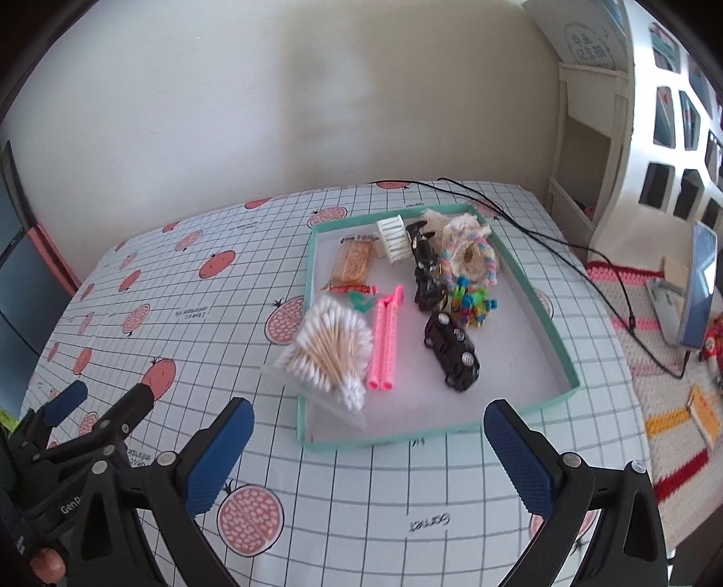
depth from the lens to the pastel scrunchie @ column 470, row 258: 30.0 centimeters
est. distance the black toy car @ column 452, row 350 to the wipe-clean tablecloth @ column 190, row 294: 38.4 centimeters
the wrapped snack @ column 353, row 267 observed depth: 30.5 centimeters
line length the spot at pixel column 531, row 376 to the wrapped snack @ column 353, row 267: 21.7 centimeters
